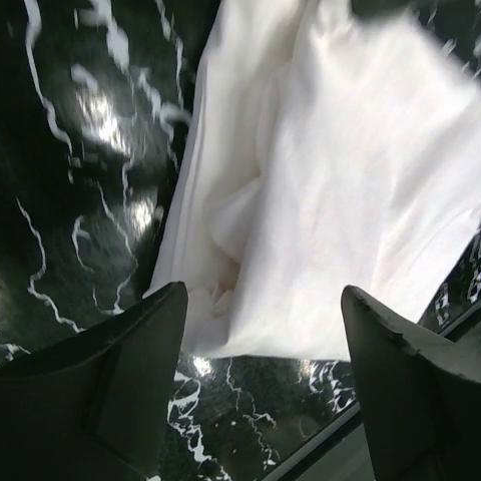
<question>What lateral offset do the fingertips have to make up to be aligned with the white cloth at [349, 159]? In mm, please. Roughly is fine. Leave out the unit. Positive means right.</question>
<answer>44</answer>
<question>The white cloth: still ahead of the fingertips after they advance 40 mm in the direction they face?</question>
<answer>Yes.</answer>
